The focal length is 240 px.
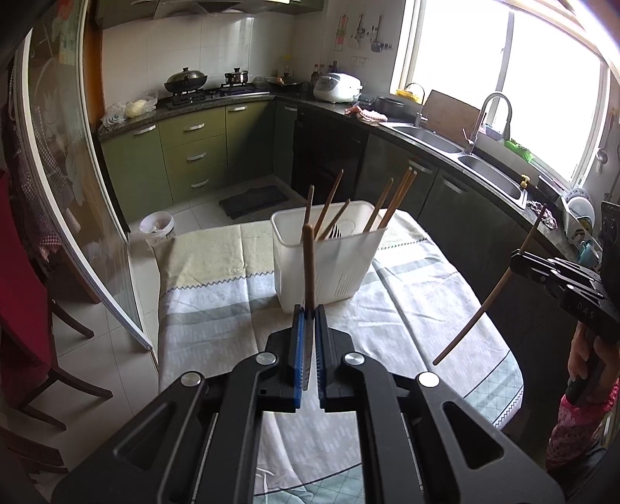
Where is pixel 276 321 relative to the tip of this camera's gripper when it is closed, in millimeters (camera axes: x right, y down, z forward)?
(-48, 68, 224)

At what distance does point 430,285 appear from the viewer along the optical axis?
0.435 metres

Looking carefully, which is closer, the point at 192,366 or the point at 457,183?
the point at 192,366

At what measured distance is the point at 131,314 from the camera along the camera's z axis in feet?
2.768

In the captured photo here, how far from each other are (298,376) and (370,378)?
0.080 feet

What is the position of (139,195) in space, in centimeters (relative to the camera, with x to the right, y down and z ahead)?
(-116.0, -40.3, 130.6)

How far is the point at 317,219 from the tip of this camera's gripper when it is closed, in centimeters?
19.3

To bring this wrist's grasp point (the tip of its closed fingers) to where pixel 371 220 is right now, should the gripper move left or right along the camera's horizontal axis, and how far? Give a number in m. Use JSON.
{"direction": "right", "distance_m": 0.081}

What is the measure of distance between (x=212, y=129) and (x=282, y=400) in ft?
5.533

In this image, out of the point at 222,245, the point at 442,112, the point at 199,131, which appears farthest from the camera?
the point at 199,131

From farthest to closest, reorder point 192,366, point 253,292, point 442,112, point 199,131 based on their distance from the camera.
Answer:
1. point 199,131
2. point 442,112
3. point 253,292
4. point 192,366

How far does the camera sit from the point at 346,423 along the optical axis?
25.4 centimetres

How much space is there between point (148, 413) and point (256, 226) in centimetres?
47.5

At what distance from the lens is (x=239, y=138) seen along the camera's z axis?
152.8cm

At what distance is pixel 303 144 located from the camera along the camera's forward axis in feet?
4.767

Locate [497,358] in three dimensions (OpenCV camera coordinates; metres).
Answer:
(0.364, 0.201, 0.317)

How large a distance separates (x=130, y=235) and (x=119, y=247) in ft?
1.293

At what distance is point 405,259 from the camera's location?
0.480 metres

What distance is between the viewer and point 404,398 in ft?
0.214

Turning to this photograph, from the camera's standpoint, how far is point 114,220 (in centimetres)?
110.8

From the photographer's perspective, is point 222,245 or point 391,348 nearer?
point 391,348

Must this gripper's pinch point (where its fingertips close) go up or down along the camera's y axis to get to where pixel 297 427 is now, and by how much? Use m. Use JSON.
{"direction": "down", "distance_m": 0.186}

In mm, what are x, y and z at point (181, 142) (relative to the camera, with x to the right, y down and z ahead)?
(-824, -727, 1279)

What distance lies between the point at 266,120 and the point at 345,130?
0.732 m

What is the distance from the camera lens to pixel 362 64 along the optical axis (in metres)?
1.330

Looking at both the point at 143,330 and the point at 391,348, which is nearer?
the point at 391,348

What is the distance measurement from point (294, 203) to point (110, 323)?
4.964 feet
